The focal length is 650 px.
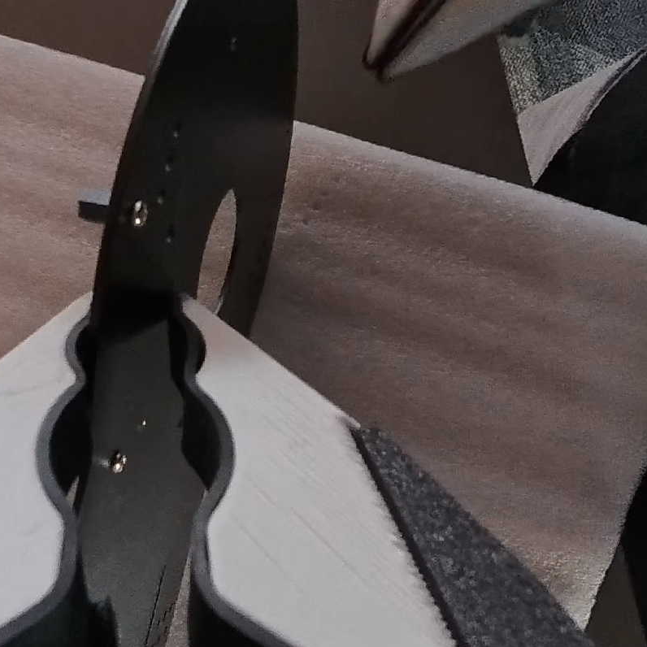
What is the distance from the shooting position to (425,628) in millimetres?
72

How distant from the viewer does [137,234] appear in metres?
0.120

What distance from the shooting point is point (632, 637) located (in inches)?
10.91

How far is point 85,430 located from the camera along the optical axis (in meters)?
0.099

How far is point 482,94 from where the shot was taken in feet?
0.928

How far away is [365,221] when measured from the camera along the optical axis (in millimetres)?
272
